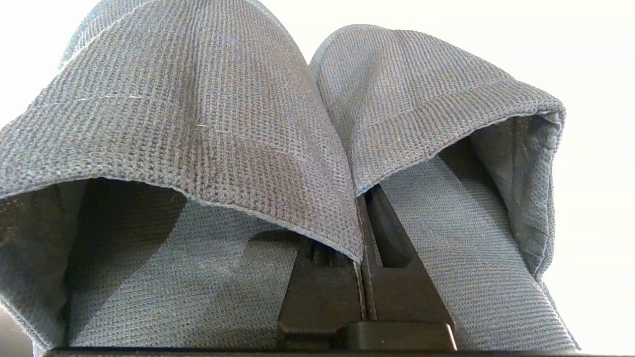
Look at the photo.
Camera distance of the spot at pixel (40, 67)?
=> roughly 48.6 cm
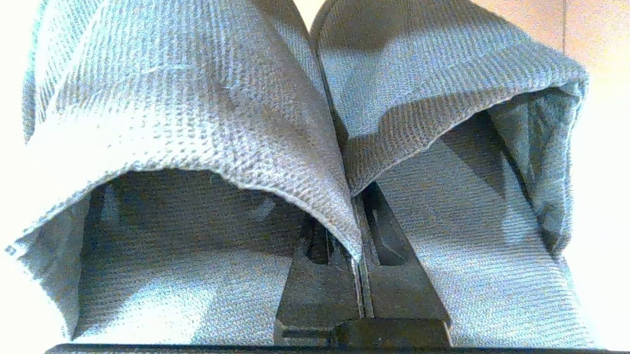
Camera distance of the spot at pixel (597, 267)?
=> roughly 36.7 cm
